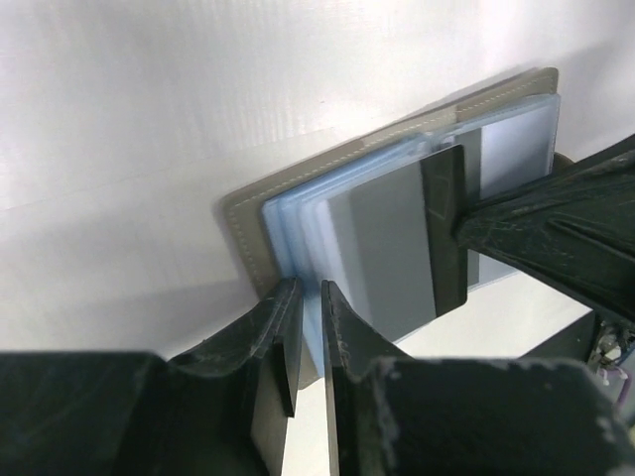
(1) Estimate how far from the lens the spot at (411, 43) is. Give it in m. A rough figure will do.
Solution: ~0.14 meters.
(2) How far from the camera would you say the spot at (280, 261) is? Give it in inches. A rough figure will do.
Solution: ~6 inches.
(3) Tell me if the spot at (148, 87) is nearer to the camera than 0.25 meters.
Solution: Yes.
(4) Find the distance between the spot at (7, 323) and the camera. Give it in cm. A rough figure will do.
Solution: ~11 centimeters.
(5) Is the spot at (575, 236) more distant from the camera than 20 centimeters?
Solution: No.
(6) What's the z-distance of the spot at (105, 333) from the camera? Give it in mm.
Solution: ~130 millimeters.
